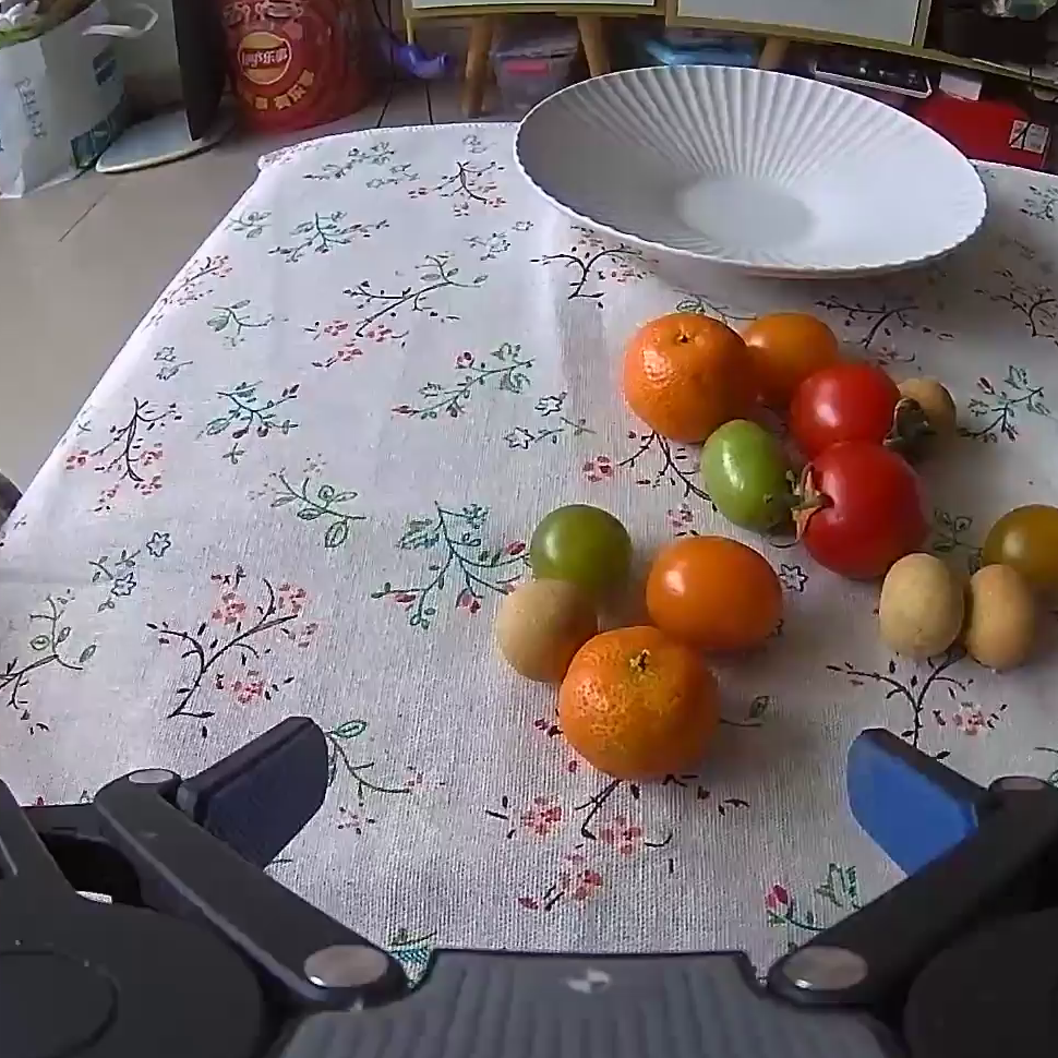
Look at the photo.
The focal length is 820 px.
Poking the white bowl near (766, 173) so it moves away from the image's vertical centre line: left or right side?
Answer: left
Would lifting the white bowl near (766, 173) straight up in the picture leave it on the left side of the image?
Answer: no
